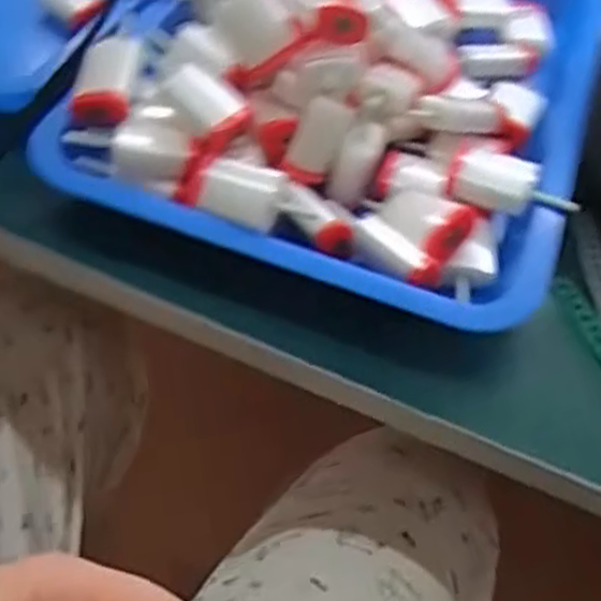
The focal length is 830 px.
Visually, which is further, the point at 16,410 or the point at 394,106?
the point at 16,410

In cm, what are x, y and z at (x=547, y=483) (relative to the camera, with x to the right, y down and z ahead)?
(10.8, 8.0, 36.9)

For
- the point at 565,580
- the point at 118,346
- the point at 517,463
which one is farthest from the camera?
the point at 565,580

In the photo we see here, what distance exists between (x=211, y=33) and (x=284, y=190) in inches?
5.20

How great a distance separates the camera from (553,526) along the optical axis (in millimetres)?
944

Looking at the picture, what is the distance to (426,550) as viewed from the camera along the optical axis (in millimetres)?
444

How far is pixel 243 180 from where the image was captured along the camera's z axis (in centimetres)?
41.0

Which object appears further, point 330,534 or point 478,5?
point 478,5

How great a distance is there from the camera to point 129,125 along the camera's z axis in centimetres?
42.6

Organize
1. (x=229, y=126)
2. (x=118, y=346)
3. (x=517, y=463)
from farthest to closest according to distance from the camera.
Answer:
(x=118, y=346) > (x=229, y=126) > (x=517, y=463)

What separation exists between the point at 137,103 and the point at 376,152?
0.129m

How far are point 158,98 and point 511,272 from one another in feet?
0.665

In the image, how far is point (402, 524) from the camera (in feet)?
1.465

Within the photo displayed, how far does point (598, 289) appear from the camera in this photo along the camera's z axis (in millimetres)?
429

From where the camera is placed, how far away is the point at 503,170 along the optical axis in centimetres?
42.7

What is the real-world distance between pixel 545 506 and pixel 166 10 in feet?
2.275

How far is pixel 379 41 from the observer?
48.0cm

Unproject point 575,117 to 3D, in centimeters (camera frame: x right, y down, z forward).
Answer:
(15.7, -10.5, 46.9)

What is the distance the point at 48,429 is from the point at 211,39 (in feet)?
0.876

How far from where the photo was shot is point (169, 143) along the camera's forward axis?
41.5 centimetres

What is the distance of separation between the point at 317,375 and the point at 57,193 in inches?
6.25

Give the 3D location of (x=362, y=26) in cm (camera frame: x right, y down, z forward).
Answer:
(3.2, -14.3, 42.5)

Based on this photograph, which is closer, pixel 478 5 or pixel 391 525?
pixel 391 525
